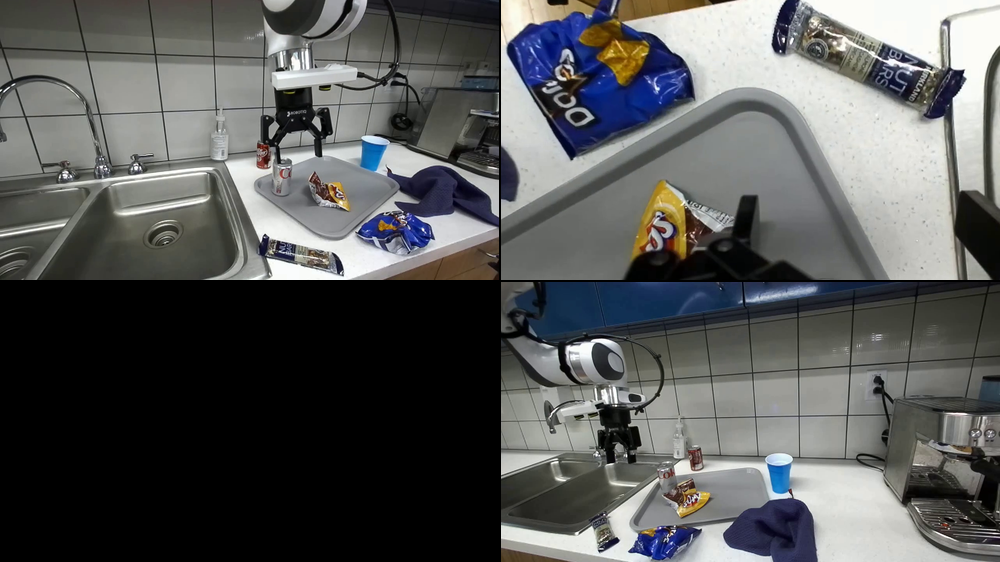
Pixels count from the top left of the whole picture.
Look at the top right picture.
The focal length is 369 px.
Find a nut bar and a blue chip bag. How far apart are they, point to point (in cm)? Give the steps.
Nut bar: pixel (861, 57), depth ≈ 29.7 cm
Blue chip bag: pixel (603, 79), depth ≈ 29.1 cm
Offset across the image ≈ 20.6 cm
Depth offset = 29.7 − 29.1 = 0.6 cm
Straight-line distance = √(offset across the image² + depth offset²) = √(20.6² + 0.6²) = 20.6 cm
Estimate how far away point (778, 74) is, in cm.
32.5
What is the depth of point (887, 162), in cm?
32.8
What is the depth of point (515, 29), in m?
1.23
